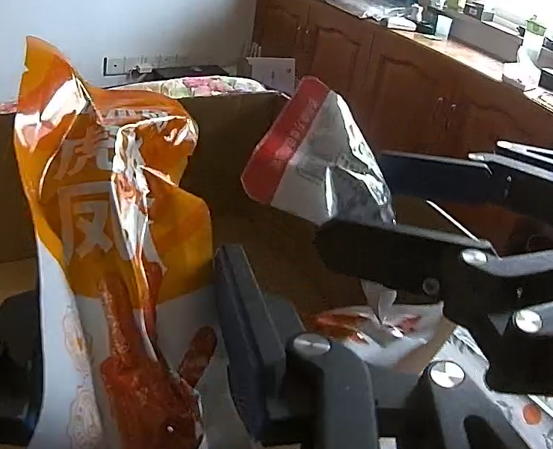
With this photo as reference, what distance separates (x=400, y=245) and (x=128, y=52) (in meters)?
1.996

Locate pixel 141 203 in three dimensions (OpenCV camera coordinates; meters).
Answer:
(-0.034, -0.005, 0.111)

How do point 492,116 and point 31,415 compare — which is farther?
point 492,116

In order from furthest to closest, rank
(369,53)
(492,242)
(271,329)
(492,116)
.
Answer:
(369,53) > (492,242) > (492,116) > (271,329)

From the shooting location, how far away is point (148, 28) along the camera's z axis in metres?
1.826

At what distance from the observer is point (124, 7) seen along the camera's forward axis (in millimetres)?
1701

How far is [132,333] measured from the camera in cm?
9.9

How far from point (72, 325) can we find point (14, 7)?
1.843m

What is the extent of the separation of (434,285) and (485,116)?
4.550 feet

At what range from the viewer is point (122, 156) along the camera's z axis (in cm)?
11.0

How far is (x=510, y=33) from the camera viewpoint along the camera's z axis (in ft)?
4.838

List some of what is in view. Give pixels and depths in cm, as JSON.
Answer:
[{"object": "crinkled orange-and-white snack packet", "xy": [117, 242], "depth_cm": 10.0}]

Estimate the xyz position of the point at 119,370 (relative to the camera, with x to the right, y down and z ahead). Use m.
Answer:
(-0.033, 0.034, 0.095)

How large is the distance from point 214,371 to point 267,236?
301 millimetres

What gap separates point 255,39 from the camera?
2.141m

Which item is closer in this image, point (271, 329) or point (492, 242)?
point (271, 329)

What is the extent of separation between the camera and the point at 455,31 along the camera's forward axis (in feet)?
5.409

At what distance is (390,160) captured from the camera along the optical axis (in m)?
0.184
